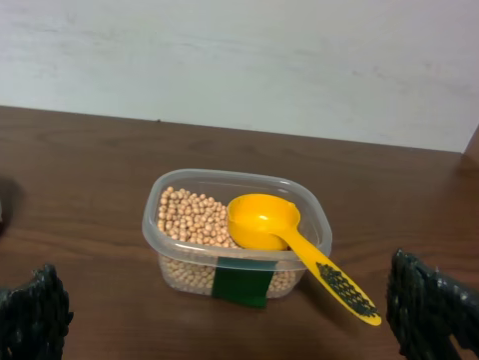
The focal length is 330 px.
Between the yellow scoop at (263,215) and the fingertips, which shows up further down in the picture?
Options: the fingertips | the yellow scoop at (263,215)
the fingertips
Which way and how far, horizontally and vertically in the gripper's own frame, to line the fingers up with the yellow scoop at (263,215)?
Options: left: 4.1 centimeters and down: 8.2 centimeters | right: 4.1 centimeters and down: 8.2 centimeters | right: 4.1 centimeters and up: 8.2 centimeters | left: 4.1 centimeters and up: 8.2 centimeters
right: 4.1 centimeters and down: 8.2 centimeters
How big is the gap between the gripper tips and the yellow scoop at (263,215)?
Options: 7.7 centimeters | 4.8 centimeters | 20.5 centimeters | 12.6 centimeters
20.5 centimeters
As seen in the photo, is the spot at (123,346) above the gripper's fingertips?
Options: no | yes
no
